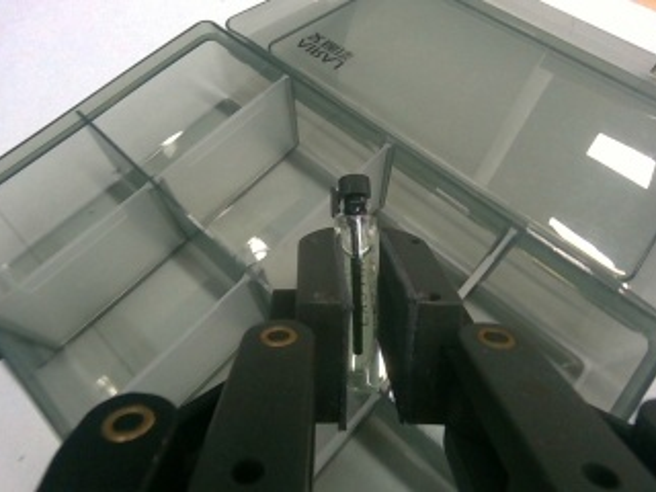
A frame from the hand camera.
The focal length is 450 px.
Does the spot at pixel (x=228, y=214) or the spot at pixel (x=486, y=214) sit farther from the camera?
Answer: spot at pixel (x=228, y=214)
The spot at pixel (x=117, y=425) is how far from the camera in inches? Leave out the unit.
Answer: 2.2
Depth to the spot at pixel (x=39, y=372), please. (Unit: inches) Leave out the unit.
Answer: 6.2
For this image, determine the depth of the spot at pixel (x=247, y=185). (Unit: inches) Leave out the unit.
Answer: 7.5
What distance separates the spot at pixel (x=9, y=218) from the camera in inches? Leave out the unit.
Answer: 6.5
